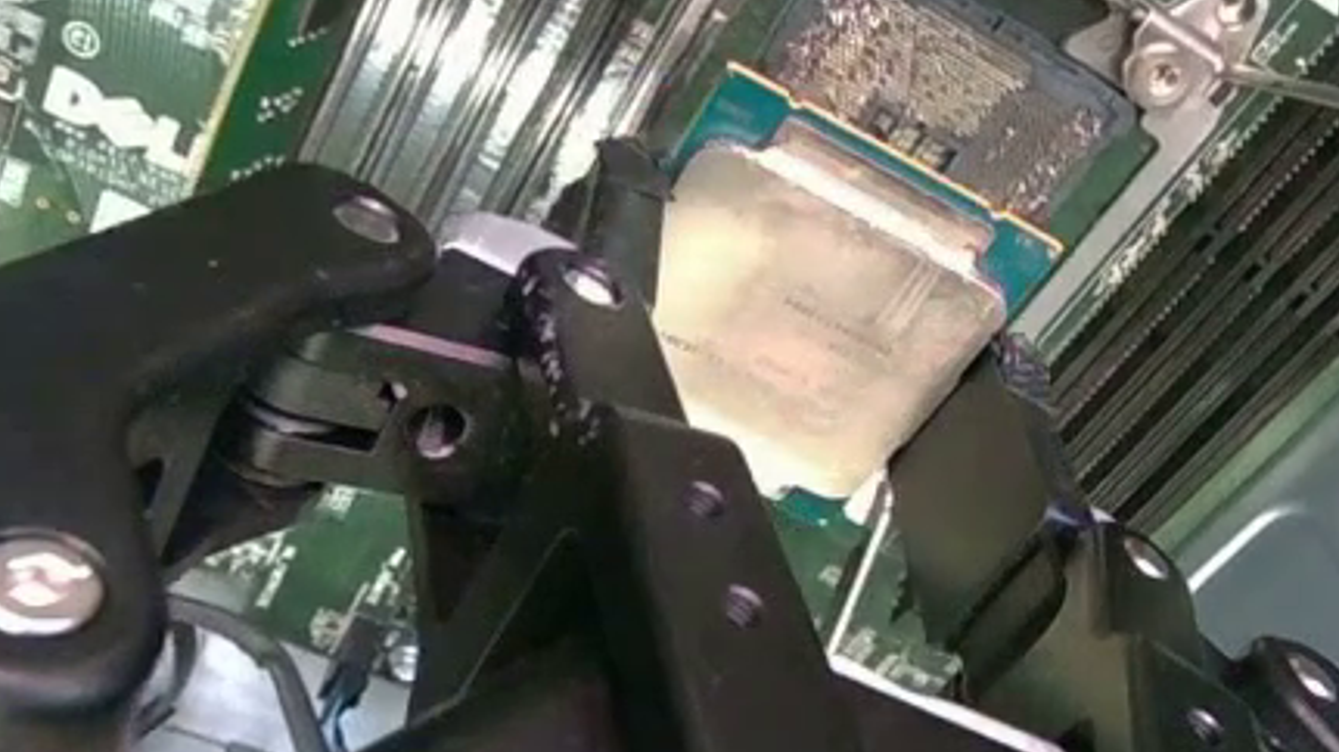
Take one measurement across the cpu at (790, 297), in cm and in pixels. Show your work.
Physical size ≈ 4.0 cm
Opposite edges: (662, 226), (950, 386)
Size in pixels = √((950 − 662)² + (386 − 226)²) = 329 px
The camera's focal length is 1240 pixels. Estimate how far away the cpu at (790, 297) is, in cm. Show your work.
Distance = focal length × physical size ÷ size in pixels = 1240 × 4.0 ÷ 329 = 15.1 cm
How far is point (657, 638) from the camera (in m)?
0.073
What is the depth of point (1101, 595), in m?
0.112
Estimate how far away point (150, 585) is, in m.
0.064
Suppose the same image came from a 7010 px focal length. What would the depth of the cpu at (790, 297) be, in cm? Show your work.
Distance = focal length × physical size ÷ size in pixels = 7010 × 4.0 ÷ 329 = 85.2 cm
